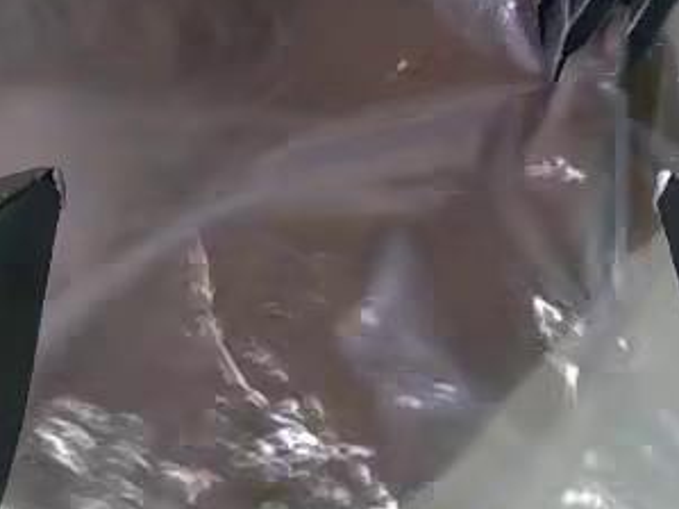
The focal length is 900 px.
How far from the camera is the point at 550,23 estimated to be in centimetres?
16.8

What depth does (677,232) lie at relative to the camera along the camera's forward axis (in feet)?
0.337

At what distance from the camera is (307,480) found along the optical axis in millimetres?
150

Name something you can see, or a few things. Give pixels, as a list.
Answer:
- cap [241,180]

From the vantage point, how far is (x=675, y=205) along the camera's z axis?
0.104 metres

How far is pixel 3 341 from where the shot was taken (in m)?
0.079

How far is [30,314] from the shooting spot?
0.086m

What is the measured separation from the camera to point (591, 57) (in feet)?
0.549
